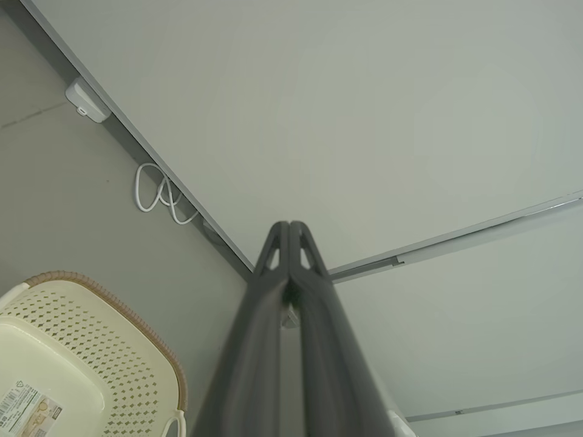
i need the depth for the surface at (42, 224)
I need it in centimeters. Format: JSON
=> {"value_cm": 51.0}
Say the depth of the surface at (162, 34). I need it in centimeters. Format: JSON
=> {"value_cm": 55.9}
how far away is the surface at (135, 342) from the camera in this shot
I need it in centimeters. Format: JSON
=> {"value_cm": 45.4}
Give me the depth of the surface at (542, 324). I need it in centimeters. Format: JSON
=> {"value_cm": 102.3}
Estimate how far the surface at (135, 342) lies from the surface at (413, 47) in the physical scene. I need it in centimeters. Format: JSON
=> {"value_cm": 70.7}
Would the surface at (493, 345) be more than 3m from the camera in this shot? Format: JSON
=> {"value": false}
